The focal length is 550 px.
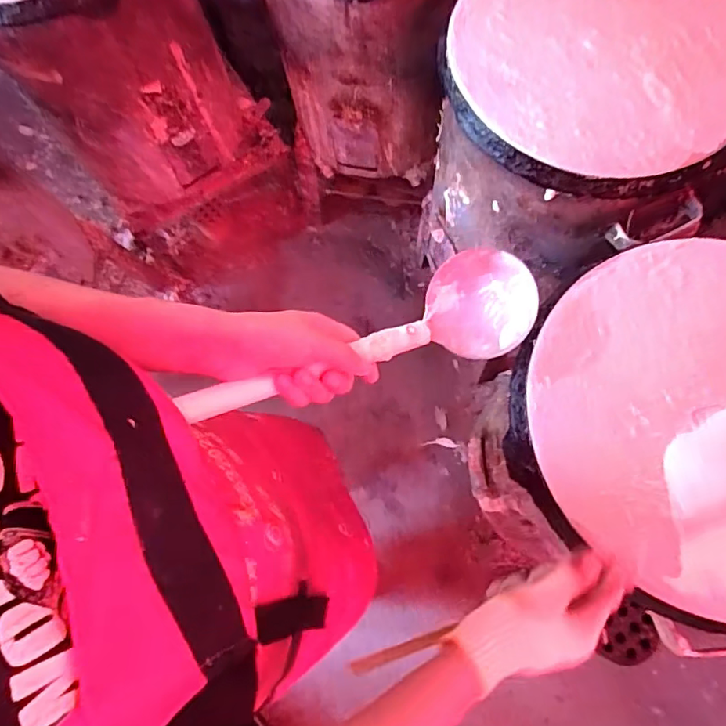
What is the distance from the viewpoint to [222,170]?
1.23 m

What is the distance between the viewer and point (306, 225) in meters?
1.62

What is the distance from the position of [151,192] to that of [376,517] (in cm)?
94.5

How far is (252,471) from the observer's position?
0.51m

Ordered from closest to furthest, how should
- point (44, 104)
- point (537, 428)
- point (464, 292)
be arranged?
point (464, 292)
point (537, 428)
point (44, 104)

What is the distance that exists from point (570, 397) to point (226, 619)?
39.4 centimetres

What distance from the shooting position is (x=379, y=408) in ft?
5.05

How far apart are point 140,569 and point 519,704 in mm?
1357

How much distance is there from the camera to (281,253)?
1620 mm

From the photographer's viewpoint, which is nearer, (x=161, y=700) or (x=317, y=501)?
(x=161, y=700)

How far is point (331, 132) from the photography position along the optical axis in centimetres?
114.0

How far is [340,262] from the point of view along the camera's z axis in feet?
5.23

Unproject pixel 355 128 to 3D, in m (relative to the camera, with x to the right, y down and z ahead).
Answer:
(-0.016, -0.473, 1.089)

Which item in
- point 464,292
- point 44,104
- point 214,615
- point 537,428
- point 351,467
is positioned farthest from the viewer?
point 351,467

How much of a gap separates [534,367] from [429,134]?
2.547ft

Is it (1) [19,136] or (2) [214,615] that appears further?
(1) [19,136]

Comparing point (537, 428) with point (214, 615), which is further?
point (537, 428)

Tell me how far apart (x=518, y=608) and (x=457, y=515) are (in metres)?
0.93

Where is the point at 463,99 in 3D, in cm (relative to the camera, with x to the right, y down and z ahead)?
(12.5, -33.0, 67.3)

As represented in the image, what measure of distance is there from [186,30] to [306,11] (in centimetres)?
22.0

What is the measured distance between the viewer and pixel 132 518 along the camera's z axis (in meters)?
0.28

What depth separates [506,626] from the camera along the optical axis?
427 millimetres

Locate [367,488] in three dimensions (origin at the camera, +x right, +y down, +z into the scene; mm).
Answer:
(12, 330, 1448)
